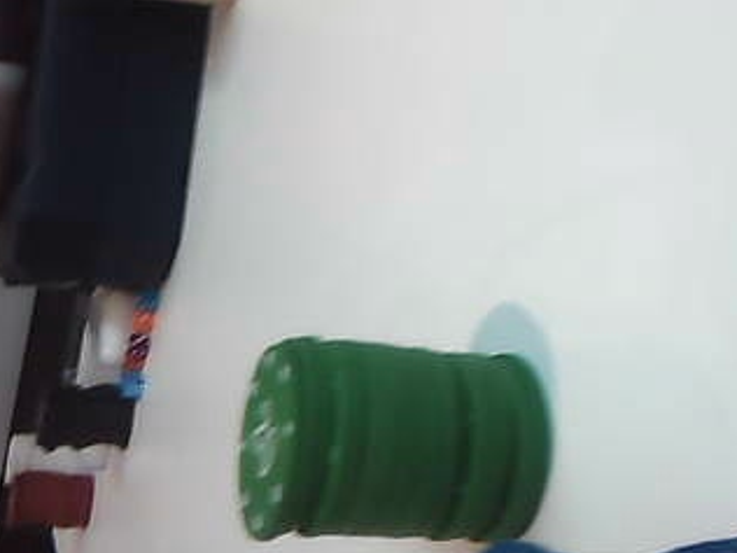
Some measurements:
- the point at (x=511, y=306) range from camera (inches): 9.4
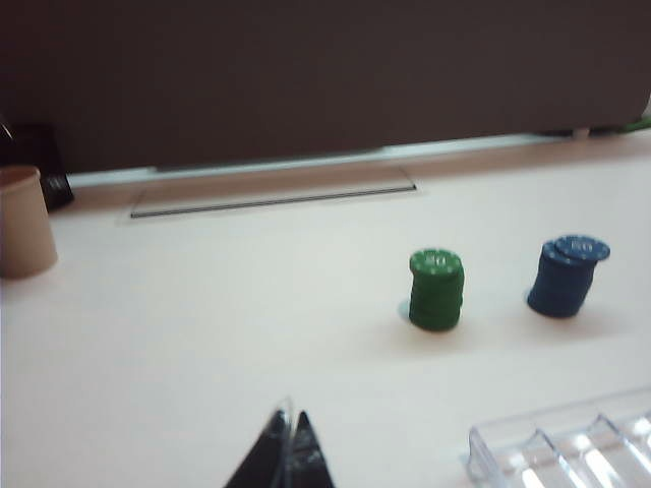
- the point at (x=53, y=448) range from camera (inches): 10.8
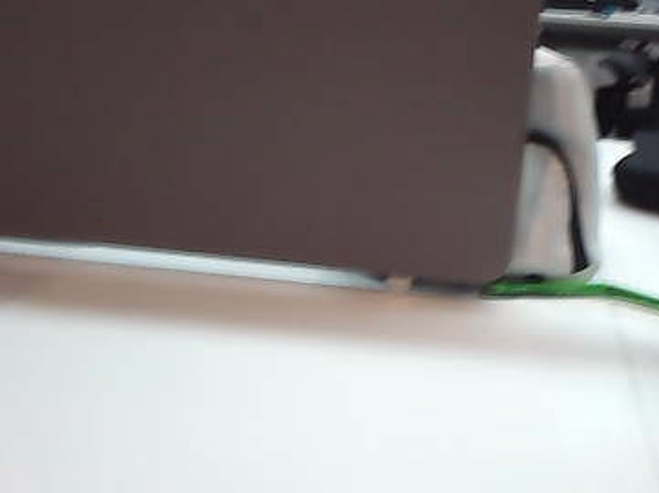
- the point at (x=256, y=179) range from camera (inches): 29.0
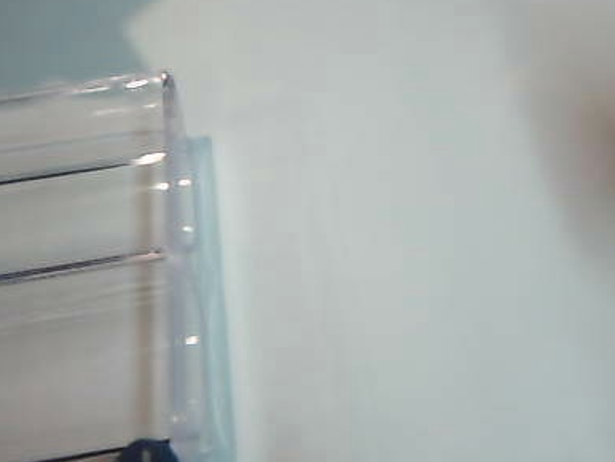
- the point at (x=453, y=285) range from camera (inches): 6.1
